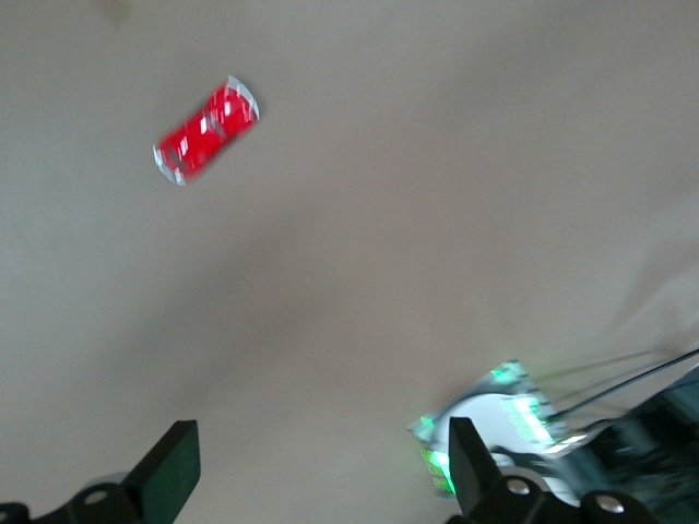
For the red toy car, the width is 1.7 in.
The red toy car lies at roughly 16.9 in from the camera.
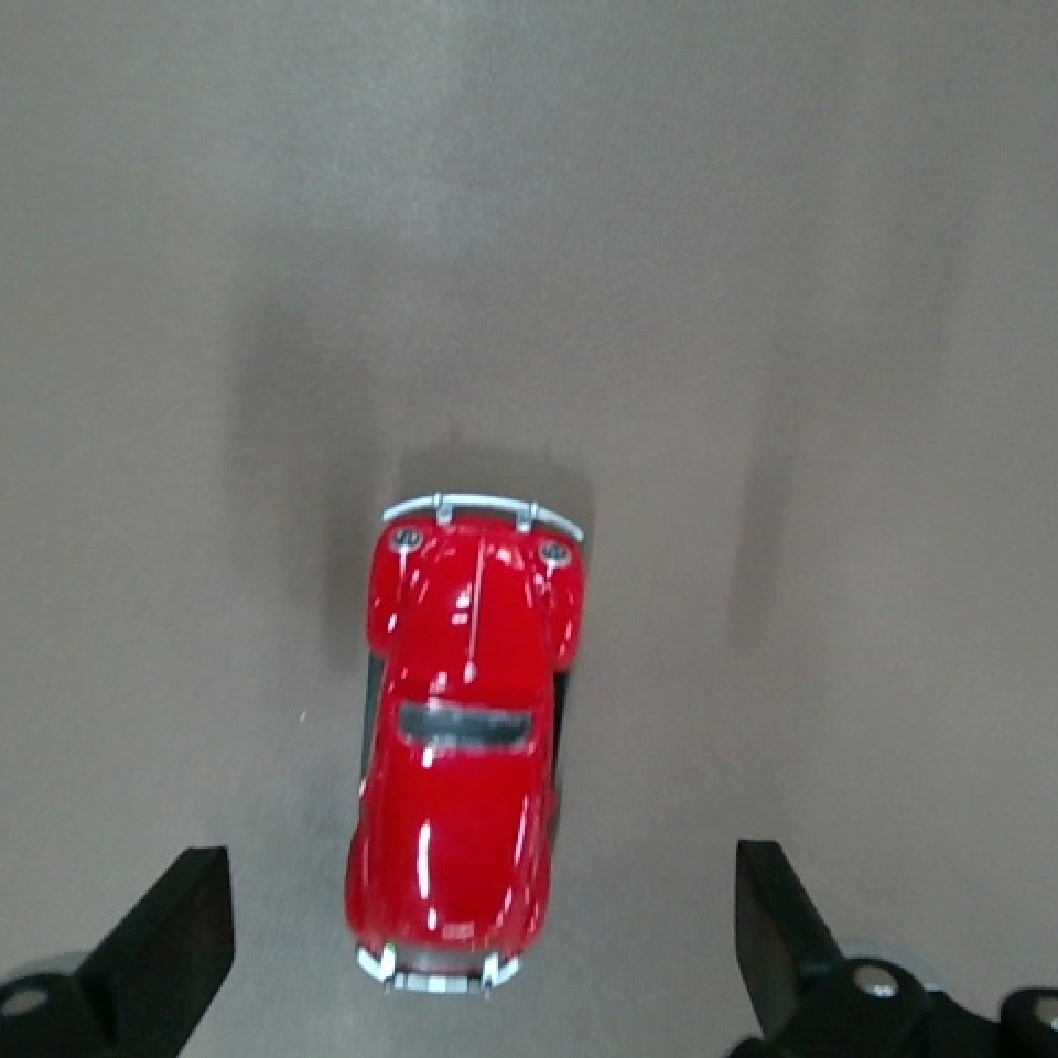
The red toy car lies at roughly 6.6 in from the camera.
